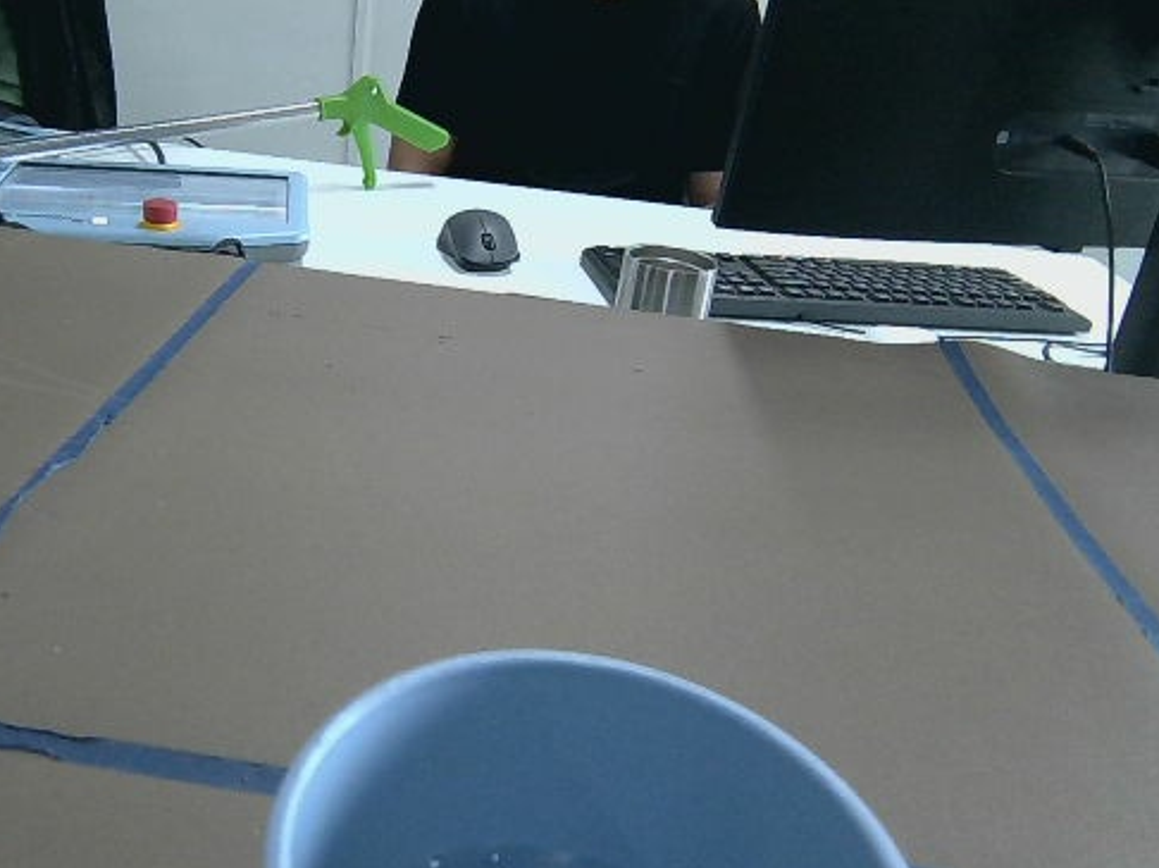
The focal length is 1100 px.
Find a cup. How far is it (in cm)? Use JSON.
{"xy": [511, 819], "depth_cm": 17.0}
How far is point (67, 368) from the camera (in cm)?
49.5
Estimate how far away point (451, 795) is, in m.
0.165
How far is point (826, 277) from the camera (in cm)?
101.7
